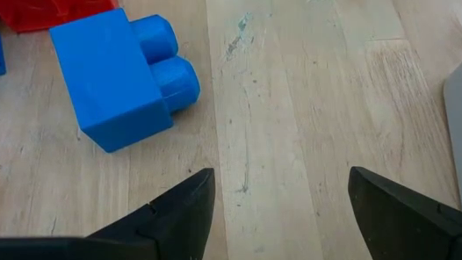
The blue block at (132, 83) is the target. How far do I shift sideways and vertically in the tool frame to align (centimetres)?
left: 6.8; up: 2.9
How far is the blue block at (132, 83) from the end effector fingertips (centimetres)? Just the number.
8.3
